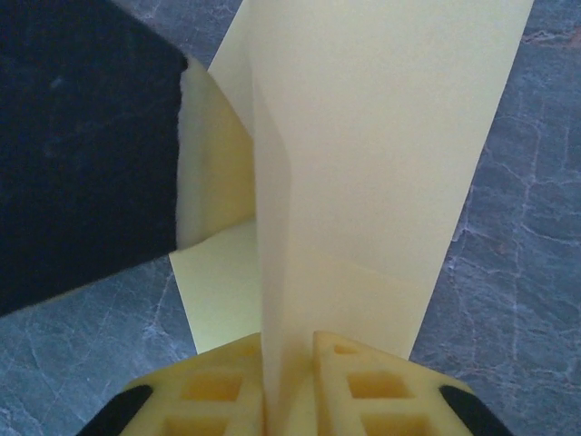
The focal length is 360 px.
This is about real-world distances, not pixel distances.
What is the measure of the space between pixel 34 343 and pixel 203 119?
0.357 feet

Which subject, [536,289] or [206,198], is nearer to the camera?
[206,198]

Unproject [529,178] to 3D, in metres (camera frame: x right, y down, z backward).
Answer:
(0.068, -0.011, -0.101)

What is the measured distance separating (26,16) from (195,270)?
0.080 metres

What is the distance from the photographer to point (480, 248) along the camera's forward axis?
10.0 cm

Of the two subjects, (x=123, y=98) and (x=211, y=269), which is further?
(x=211, y=269)

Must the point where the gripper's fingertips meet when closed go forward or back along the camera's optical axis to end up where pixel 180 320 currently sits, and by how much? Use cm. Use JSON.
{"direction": "forward", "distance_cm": 1.8}

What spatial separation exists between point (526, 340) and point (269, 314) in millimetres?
69

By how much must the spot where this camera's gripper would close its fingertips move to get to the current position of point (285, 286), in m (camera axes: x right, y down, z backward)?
(-0.003, -0.014, -0.010)

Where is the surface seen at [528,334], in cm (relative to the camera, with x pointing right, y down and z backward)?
(6.2, 3.2, -9.3)

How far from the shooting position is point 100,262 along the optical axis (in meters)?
0.052

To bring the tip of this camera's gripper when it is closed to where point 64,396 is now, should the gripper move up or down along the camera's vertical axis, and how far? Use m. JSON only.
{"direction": "down", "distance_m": 0.023}

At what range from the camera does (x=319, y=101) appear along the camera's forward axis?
117mm

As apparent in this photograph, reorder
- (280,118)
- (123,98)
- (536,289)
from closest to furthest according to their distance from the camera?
(123,98) < (536,289) < (280,118)

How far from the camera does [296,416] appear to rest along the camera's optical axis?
0.090 metres

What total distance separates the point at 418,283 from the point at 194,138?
73mm

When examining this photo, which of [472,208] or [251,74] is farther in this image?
[251,74]

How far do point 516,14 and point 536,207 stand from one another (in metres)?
0.062

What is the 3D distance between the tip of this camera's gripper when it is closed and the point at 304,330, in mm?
7

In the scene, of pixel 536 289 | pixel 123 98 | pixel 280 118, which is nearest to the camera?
pixel 123 98

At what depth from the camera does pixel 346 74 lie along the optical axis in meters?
0.117

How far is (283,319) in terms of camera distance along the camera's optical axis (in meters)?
0.101

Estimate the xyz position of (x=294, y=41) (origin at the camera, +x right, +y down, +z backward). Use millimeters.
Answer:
(0, -61, -125)

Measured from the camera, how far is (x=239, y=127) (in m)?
0.080

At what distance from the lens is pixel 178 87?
0.202 ft

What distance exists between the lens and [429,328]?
98 mm

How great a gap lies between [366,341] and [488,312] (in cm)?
3.4
